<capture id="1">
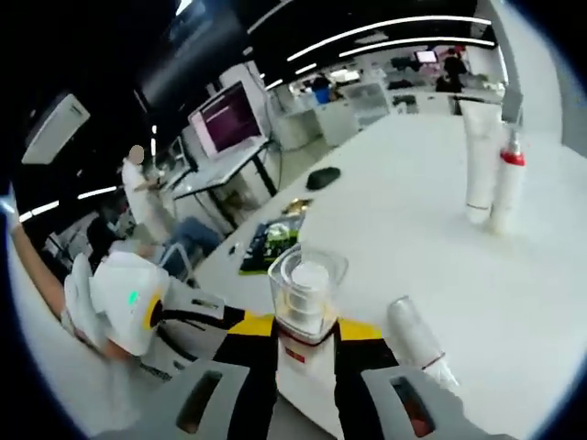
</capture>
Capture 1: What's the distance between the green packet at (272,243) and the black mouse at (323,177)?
0.222 m
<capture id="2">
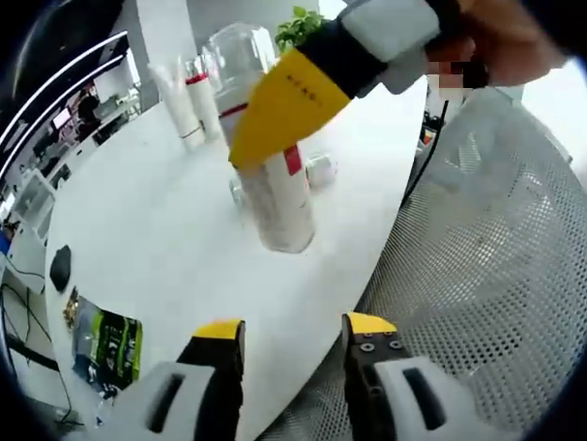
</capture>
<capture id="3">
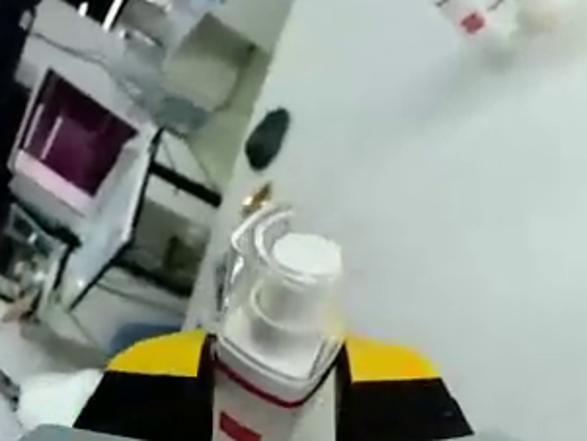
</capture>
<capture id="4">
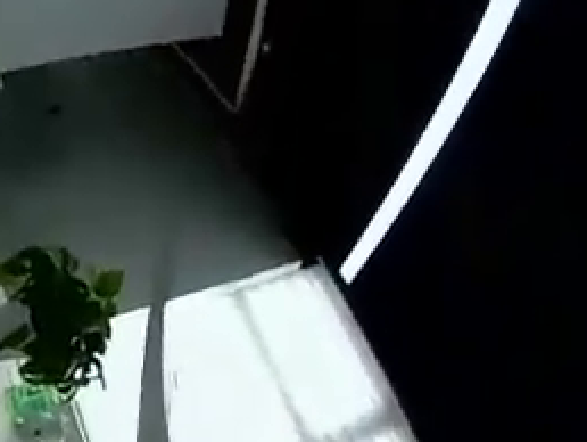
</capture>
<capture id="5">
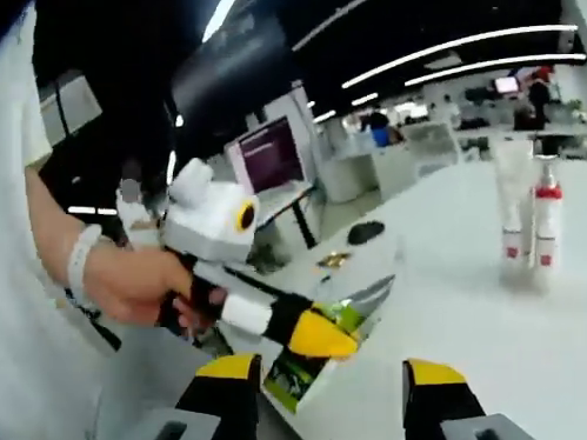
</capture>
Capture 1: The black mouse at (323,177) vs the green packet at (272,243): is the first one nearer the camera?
No
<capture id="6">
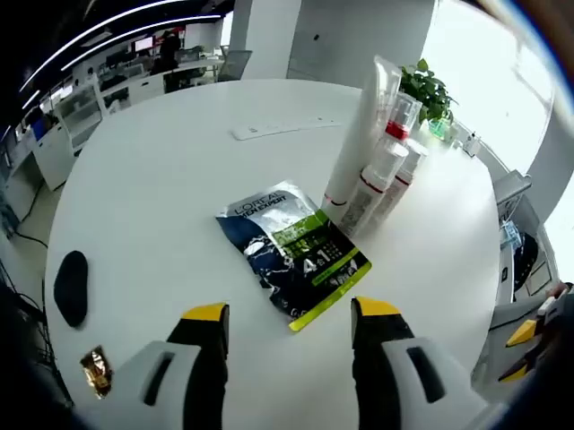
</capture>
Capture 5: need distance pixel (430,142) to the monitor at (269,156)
1.596 m
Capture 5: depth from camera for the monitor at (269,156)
0.826 m
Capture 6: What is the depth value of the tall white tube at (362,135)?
0.140 m
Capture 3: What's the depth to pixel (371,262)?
0.334 m
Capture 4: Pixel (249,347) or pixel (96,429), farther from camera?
Pixel (249,347)
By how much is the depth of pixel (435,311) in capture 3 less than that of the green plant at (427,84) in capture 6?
0.284 m
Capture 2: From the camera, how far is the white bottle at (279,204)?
0.095 m
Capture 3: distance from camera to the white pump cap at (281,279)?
0.085 m
